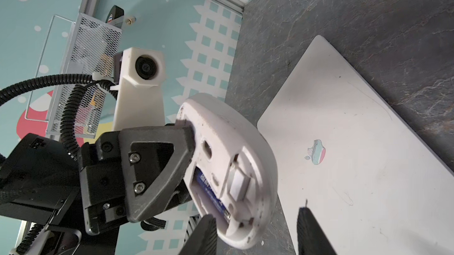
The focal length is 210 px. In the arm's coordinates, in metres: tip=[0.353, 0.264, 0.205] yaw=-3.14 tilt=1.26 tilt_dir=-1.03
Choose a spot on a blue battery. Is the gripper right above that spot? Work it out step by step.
Blue battery: at (200, 177)
Where the gripper would land: (263, 230)
Gap right in the picture: about -0.045 m
Gap up in the picture: about 0.028 m
Picture right, in the arm's axes = (cos(yaw), sin(yaw)) = (cos(-3.14), sin(-3.14)) = (-1.000, -0.002)
Picture up, in the arm's axes = (-sin(yaw), cos(yaw)) = (0.002, -1.000)
Move = gap right * picture right + gap up * picture up = -0.045 * (-1.000, -0.002) + 0.028 * (0.002, -1.000) = (0.045, -0.028) m
New position = tip + move = (0.353, 0.264) + (0.045, -0.028) = (0.398, 0.236) m
Distance to move = sqrt(0.045^2 + (-0.028)^2) = 0.053 m
Lined up (within 0.02 m)? 0.053 >= 0.02, so no
